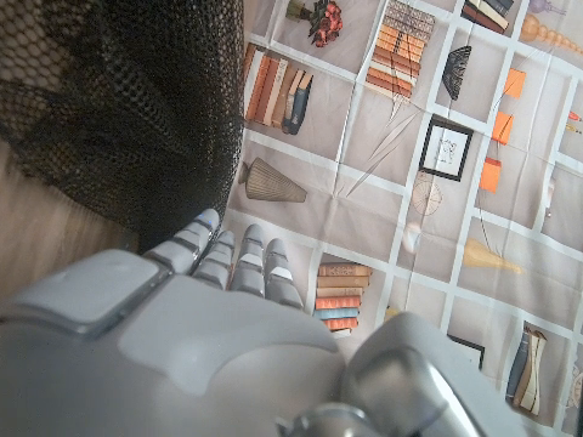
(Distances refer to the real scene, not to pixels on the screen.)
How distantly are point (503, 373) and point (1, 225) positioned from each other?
0.796 meters

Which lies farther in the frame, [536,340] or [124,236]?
[536,340]

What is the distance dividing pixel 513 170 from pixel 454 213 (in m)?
0.159

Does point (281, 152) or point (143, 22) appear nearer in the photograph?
point (143, 22)

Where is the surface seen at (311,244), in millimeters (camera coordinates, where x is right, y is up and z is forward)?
(39, -48, 534)

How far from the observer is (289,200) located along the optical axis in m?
0.533

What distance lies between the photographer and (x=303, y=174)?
538 mm

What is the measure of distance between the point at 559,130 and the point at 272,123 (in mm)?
626

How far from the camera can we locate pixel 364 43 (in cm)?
56.6

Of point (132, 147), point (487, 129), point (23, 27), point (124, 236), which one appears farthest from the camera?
point (487, 129)

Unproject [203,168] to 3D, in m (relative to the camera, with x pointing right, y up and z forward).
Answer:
(-0.062, 0.032, 0.188)

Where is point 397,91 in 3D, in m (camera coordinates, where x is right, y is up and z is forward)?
(0.218, 0.240, 0.570)

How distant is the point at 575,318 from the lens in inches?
23.65

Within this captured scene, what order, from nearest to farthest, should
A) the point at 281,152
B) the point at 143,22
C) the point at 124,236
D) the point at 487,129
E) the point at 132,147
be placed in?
the point at 143,22 < the point at 132,147 < the point at 124,236 < the point at 281,152 < the point at 487,129

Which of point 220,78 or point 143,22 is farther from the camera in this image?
point 220,78

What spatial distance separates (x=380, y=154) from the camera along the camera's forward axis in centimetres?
56.0

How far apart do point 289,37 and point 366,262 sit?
17.44 inches

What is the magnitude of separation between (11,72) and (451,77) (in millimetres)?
693

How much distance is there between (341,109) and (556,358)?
677 mm

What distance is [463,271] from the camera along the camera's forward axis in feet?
1.877

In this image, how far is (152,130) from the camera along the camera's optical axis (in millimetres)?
136

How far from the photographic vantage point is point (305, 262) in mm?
531

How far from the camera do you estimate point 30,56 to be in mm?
109
